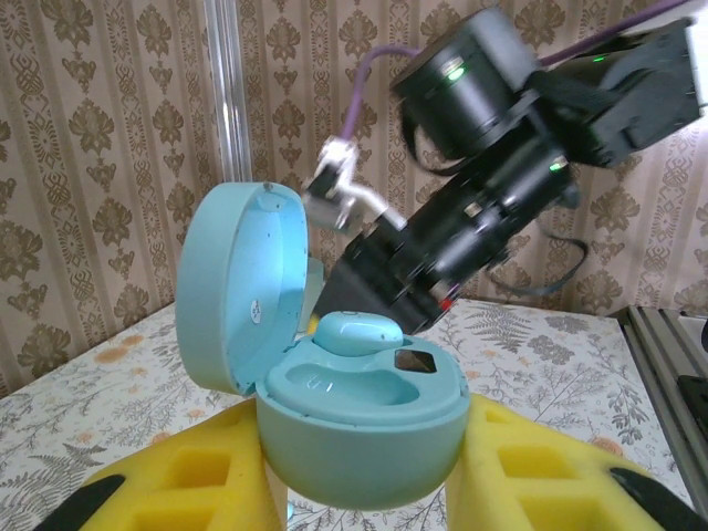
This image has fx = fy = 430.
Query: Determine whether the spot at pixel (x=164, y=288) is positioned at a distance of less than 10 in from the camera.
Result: No.
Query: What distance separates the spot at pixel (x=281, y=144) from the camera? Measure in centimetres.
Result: 83.0 cm.
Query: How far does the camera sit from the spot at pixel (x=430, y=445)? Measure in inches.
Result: 2.8 in.
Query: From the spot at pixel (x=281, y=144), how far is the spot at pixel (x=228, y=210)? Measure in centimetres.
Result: 78.8 cm.
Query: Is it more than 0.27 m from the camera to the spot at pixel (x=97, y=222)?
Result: Yes.
